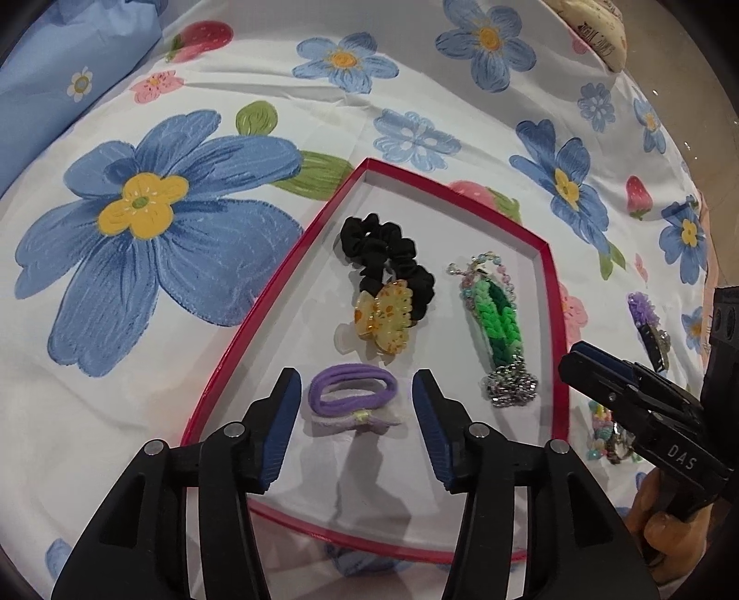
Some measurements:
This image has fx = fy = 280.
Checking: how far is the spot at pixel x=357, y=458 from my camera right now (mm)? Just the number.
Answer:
137
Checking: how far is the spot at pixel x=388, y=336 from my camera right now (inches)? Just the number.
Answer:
6.2
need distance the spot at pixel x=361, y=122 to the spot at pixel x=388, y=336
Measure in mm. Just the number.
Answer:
272
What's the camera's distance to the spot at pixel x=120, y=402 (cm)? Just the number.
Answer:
10.7
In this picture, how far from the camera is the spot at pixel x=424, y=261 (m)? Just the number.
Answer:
0.224
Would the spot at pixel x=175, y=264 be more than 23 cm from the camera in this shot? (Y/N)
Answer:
N.
